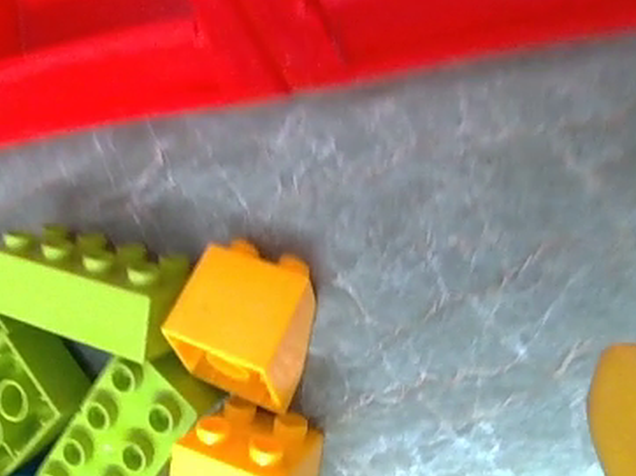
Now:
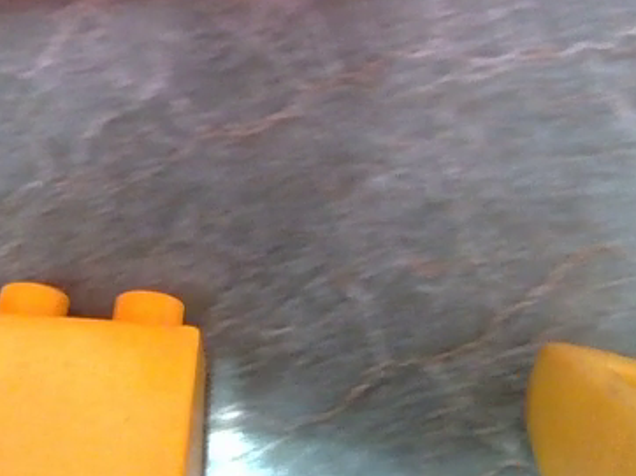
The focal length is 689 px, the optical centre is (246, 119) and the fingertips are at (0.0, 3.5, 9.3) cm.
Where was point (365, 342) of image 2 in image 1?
[434, 284]
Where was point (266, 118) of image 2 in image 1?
[380, 164]
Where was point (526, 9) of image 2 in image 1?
[513, 108]
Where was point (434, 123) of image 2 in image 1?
[466, 168]
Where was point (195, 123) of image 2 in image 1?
[348, 167]
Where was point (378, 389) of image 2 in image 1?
[443, 311]
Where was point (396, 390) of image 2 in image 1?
[453, 312]
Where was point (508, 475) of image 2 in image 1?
[519, 368]
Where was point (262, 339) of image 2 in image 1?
[382, 280]
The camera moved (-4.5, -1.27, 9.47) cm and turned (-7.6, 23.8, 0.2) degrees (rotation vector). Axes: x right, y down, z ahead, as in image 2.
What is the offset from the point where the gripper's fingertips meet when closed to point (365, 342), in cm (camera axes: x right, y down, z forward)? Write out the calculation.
Same point in image 1: (434, 284)
Lens distortion: small
With the camera's turn undone = (434, 284) rotated by (7.6, -23.8, -0.2) degrees = (142, 186)
Parallax in x = 142 - 365 = -223 px
Pixels from centre = 142 - 246 = -104 px
Depth = (focal length * move right - pixels from centre * move ahead) / parallax = (689 * (-4.5) - (-104) * 9.47) / (-223) = (-3100.5 - (-984.88)) / (-223) = -2115.62 / (-223) = 9.5 cm
Right of the camera = (x - centre x) * depth / focal length = (365 - 246) * 9.5 / 689 = 1.6 cm
Down from the camera = (y - centre y) * depth / focal length = (342 - 119) * 9.5 / 689 = 3.1 cm
From the fingertips = (right, down, depth) - fingertips = (1.6, 3.1, 9.5) - (0.0, 3.5, 9.3) = (1.6, -0.4, 0.2) cm
Would the fingertips close on that exact spot? yes
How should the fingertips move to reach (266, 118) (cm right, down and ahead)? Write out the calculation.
Same point in image 1: (380, 164)
Lens distortion: small
With the camera's turn undone = (380, 164) rotated by (7.6, -23.8, -0.2) degrees = (89, 71)
Parallax in x = 89 - 266 = -177 px
Pixels from centre = 89 - 246 = -157 px
Depth = (focal length * move right - pixels from centre * move ahead) / parallax = (689 * (-4.5) - (-157) * 9.47) / (-177) = (-3100.5 - (-1486.79)) / (-177) = -1613.71 / (-177) = 9.1 cm
Right of the camera = (x - centre x) * depth / focal length = (266 - 246) * 9.1 / 689 = 0.3 cm
Down from the camera = (y - centre y) * depth / focal length = (118 - 119) * 9.1 / 689 = 0.0 cm
From the fingertips = (right, down, depth) - fingertips = (0.3, 0.0, 9.1) - (0.0, 3.5, 9.3) = (0.3, -3.5, -0.2) cm
Would the fingertips close on that exact spot? no
